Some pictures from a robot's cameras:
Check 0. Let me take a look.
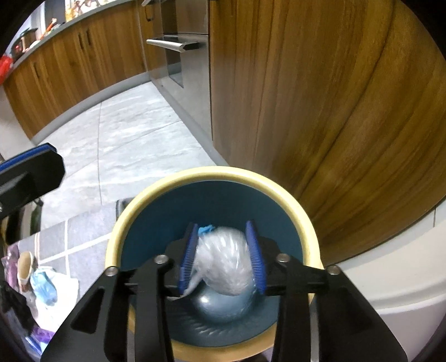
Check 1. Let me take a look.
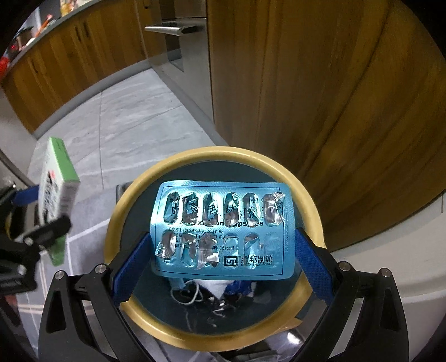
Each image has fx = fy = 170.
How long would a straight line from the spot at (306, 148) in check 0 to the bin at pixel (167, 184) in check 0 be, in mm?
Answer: approximately 204 millimeters
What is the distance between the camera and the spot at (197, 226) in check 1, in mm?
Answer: approximately 107 millimeters
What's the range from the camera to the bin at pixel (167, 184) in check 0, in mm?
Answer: approximately 249 millimeters
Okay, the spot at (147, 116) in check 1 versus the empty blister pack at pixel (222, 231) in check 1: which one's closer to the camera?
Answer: the empty blister pack at pixel (222, 231) in check 1
